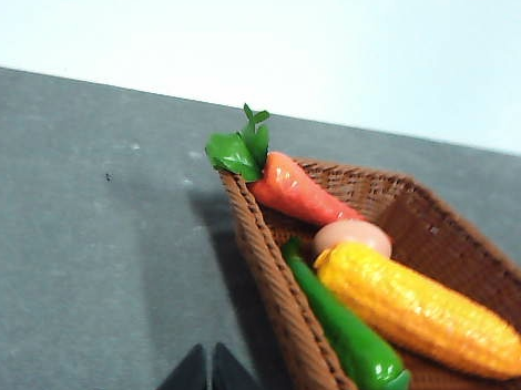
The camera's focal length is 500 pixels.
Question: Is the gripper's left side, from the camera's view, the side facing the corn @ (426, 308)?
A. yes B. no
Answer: B.

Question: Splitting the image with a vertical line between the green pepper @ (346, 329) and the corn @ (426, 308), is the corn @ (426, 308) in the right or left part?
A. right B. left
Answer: A.

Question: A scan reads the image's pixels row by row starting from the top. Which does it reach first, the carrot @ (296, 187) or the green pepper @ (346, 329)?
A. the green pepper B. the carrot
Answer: B.

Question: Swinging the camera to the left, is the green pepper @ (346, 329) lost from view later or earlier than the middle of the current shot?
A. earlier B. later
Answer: A.

